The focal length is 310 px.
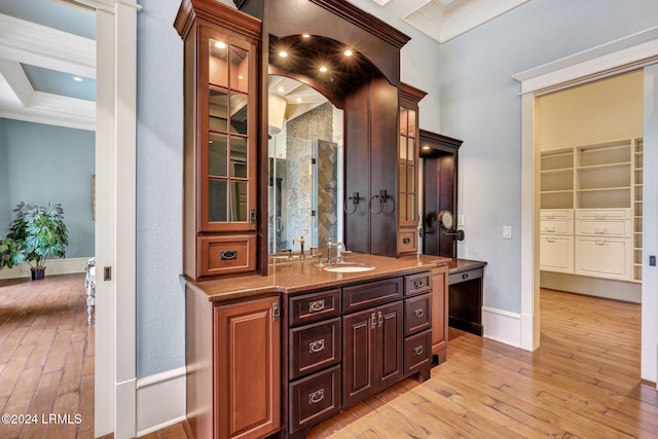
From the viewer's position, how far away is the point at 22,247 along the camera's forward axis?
5.34m

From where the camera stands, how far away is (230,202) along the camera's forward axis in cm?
174

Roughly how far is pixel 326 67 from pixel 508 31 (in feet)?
6.56

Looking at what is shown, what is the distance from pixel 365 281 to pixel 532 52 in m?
2.78

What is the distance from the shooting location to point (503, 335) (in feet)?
10.1

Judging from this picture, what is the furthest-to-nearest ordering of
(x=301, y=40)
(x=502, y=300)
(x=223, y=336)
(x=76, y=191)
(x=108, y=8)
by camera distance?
1. (x=76, y=191)
2. (x=502, y=300)
3. (x=301, y=40)
4. (x=108, y=8)
5. (x=223, y=336)

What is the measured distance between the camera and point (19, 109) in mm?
5312

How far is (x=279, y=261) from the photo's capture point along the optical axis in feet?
7.73

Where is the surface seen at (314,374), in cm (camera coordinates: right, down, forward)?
(-8, 84, 166)

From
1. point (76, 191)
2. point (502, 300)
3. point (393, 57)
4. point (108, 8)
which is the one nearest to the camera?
point (108, 8)

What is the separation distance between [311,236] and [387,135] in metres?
1.07

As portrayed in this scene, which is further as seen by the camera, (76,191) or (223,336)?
(76,191)

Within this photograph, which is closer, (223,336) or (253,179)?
(223,336)

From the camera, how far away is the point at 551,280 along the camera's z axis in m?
5.16

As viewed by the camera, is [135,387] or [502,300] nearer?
[135,387]

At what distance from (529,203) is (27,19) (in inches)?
195

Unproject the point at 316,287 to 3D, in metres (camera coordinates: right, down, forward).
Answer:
(-0.07, 0.36, 1.65)

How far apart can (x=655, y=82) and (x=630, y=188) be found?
273cm

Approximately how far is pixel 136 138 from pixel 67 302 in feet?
12.6

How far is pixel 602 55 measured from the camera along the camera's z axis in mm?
2463

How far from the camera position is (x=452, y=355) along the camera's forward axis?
9.02ft

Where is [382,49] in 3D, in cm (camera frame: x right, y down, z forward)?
(43, -134, 243)

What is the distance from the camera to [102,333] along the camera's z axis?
5.57 feet
